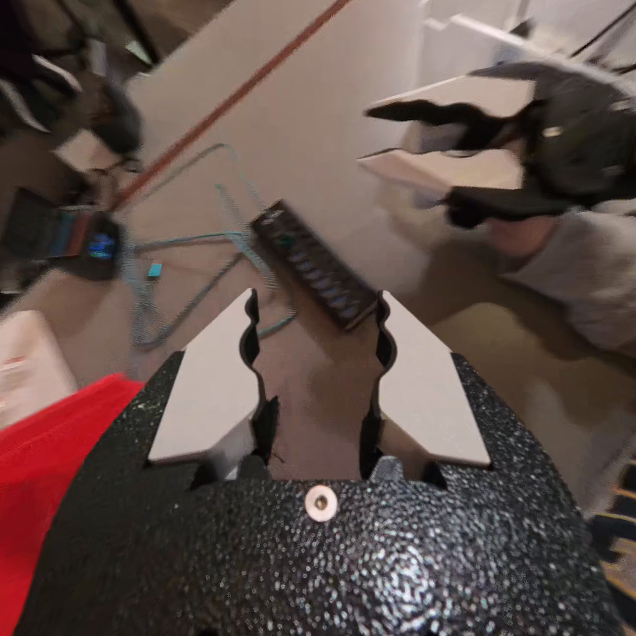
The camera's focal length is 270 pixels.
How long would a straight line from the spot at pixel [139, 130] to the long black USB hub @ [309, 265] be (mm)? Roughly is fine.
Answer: 353
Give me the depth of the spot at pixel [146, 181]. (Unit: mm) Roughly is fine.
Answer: 371
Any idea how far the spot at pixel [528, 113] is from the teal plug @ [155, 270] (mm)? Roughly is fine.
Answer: 374
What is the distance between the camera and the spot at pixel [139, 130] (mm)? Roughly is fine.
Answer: 390
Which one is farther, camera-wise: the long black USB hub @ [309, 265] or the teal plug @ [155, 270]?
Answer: teal plug
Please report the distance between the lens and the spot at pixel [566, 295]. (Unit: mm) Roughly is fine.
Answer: 230
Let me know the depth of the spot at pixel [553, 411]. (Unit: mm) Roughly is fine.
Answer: 234
